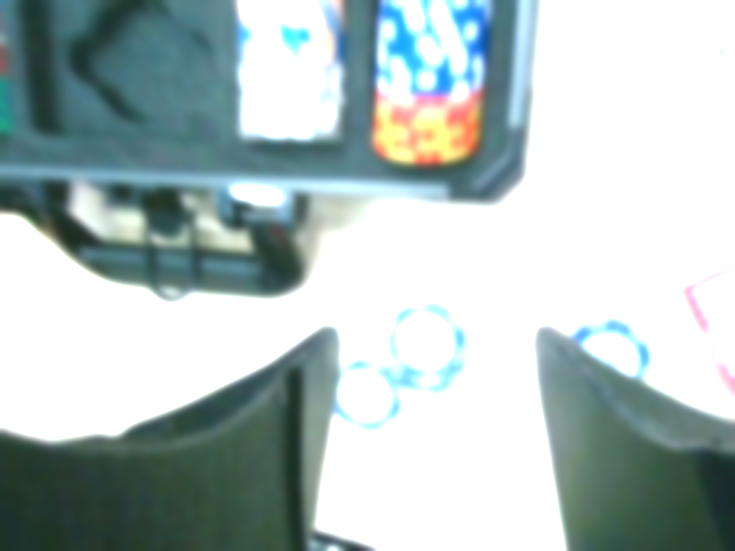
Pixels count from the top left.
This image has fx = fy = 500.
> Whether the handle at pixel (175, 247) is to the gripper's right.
No.
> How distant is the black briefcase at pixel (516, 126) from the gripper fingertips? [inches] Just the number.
3.1
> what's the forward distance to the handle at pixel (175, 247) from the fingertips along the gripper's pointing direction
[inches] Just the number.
3.4
